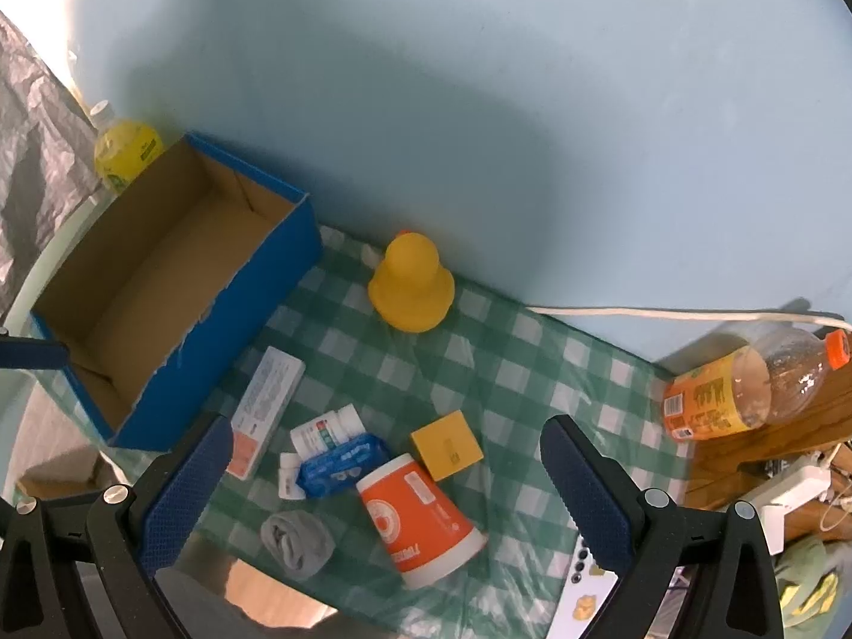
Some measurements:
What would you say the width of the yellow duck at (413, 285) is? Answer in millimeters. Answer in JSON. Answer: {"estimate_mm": 87}
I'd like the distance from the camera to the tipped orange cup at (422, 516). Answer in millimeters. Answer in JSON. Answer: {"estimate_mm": 262}
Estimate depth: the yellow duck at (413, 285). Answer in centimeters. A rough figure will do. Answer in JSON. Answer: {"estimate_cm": 35}
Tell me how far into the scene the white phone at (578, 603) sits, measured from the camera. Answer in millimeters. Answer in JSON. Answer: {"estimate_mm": 271}
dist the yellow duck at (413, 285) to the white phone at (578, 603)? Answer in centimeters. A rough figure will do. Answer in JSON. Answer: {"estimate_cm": 39}
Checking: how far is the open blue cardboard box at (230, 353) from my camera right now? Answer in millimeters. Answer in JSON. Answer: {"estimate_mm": 355}
